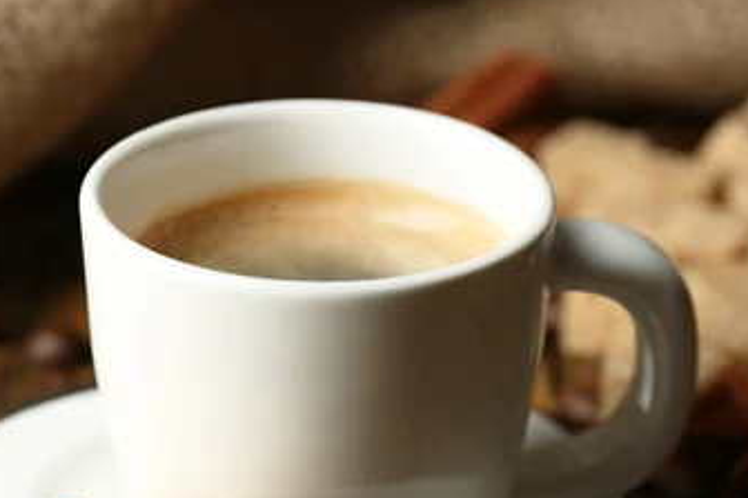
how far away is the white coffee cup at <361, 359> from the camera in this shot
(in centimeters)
The camera is 33.1 centimeters from the white coffee cup at <361, 359>.

